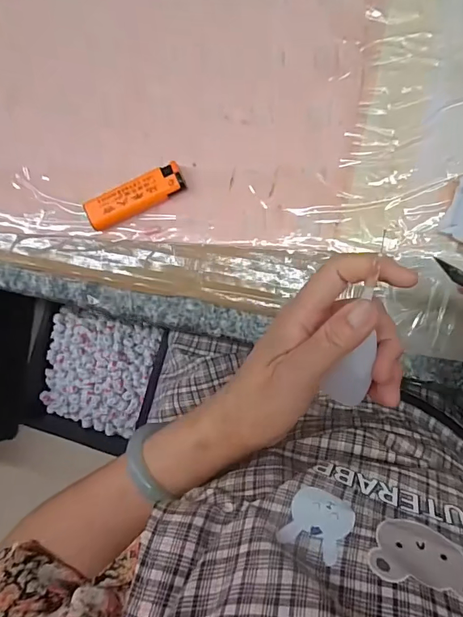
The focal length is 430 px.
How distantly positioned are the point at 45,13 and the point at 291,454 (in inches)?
15.52

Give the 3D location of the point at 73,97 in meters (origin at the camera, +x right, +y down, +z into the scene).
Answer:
(-0.124, -0.169, 0.367)

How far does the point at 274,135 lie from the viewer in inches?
13.34

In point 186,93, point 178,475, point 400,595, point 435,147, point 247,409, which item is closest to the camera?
point 400,595

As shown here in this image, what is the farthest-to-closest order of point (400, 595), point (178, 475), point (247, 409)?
point (178, 475) > point (247, 409) > point (400, 595)

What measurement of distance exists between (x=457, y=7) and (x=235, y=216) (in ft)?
0.741

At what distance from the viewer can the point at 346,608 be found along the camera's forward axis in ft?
0.552

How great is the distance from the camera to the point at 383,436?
28.9 cm

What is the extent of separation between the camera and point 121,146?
1.198ft

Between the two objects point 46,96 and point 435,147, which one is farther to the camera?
point 46,96

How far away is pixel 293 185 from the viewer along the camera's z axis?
33.2 cm

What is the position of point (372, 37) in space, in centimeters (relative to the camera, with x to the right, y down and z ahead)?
(11.0, -20.8, 33.0)

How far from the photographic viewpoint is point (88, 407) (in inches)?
43.88

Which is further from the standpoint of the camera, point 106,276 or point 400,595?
point 106,276

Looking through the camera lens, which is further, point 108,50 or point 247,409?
point 108,50

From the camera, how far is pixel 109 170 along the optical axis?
36.7cm

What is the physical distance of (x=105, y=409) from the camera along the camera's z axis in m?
1.097

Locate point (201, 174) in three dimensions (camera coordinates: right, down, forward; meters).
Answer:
(-0.022, -0.106, 0.351)

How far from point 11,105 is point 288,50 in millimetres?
231

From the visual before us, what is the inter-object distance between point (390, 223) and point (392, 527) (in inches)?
8.35

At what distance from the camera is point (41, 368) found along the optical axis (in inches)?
44.55

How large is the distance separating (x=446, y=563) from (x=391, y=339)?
0.114m

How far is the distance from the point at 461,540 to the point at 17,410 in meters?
1.129
